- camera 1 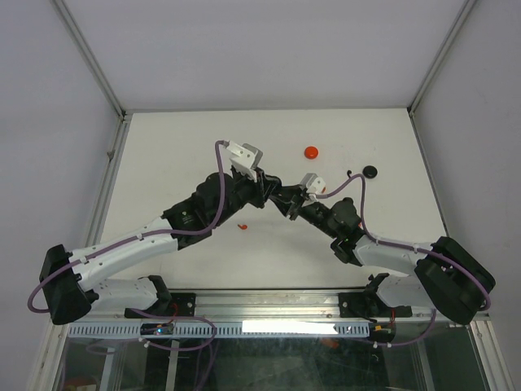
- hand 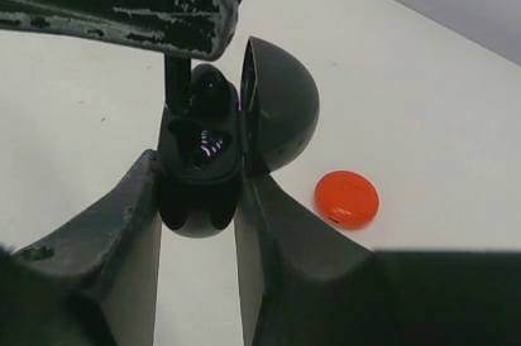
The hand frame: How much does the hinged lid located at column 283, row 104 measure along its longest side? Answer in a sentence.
The object referred to as the hinged lid located at column 283, row 104 is roughly 3.0 cm long.
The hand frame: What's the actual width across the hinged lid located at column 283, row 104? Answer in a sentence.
The width across the hinged lid located at column 283, row 104 works out to 1.8 cm.
